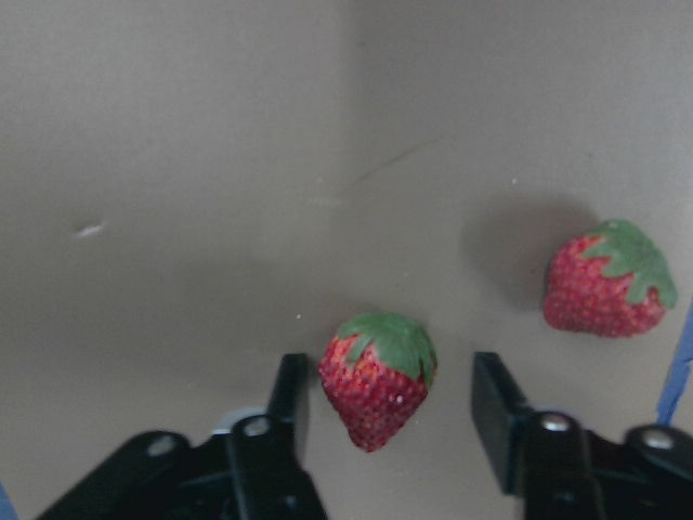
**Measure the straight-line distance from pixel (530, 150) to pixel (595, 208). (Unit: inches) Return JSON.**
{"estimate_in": 1.2}

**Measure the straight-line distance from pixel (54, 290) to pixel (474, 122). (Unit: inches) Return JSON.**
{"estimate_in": 4.7}

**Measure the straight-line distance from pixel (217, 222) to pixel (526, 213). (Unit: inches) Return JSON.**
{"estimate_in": 3.5}

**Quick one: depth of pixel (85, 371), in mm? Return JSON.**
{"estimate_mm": 145}

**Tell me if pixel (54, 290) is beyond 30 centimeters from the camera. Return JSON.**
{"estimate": false}

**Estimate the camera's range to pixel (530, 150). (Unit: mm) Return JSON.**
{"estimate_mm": 140}

